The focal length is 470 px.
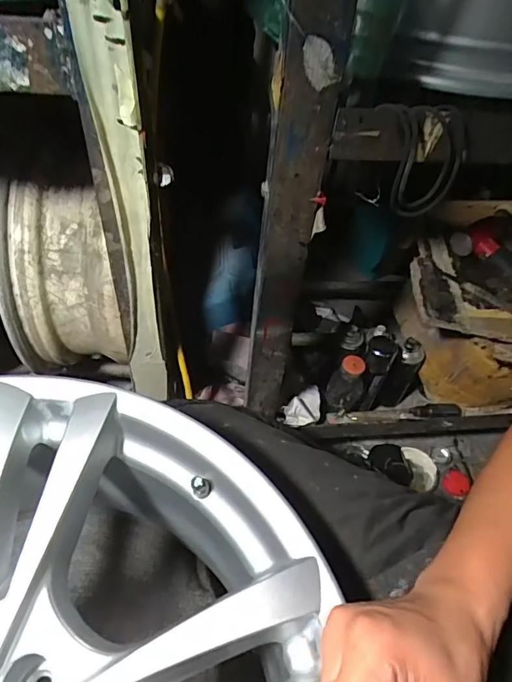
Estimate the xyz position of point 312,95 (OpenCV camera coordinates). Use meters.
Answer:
(0.046, -0.196, 0.376)

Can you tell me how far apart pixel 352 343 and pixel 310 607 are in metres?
0.579

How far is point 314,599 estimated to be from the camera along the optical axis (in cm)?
34.0

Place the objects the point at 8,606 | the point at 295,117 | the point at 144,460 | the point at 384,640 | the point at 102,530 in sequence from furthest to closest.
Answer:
the point at 102,530, the point at 144,460, the point at 295,117, the point at 8,606, the point at 384,640

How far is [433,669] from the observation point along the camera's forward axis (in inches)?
9.05

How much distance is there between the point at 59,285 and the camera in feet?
1.968

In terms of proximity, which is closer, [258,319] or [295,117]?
[295,117]

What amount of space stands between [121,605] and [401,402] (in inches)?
26.84

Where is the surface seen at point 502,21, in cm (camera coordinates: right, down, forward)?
(21.8, -28.2, 41.5)

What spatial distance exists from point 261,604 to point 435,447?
0.719 m

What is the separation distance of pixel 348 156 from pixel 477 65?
154mm

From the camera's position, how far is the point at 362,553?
16.31 inches

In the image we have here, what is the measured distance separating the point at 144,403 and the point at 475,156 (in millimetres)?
373

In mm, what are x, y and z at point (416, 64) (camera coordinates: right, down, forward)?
(157, -270, 460)

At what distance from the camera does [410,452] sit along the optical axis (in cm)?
93.4

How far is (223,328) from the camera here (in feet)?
2.759

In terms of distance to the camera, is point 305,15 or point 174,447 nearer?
point 305,15

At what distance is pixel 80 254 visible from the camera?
0.591 meters

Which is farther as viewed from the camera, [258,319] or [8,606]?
[258,319]

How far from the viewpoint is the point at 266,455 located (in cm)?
48.7

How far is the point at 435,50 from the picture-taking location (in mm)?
444

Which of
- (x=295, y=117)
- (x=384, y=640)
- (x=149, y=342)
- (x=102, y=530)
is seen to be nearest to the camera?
(x=384, y=640)

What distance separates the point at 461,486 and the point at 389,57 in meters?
0.752
